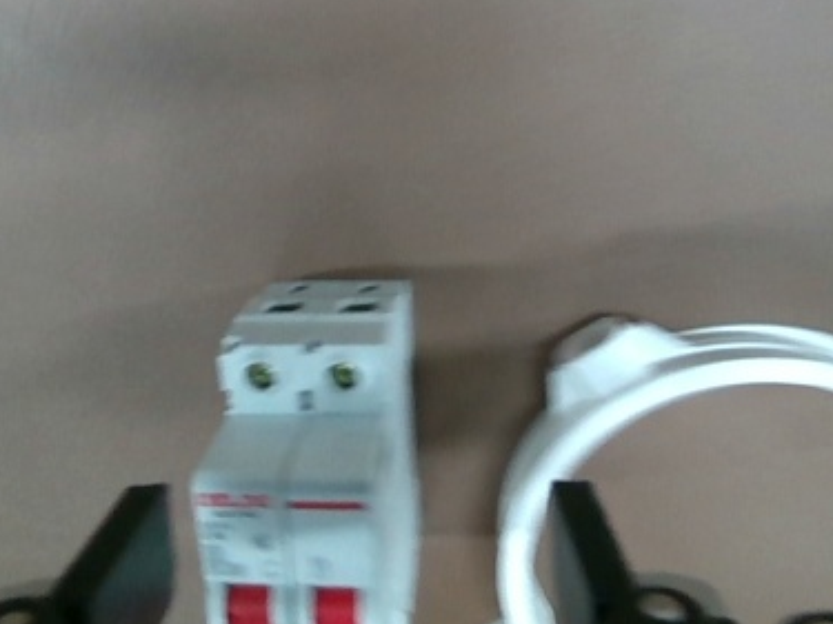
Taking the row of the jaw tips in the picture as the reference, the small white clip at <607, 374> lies above it.
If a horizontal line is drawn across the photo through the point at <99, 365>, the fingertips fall below it.
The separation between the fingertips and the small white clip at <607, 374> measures 7.0 centimetres.
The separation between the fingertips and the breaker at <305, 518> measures 1.0 centimetres.
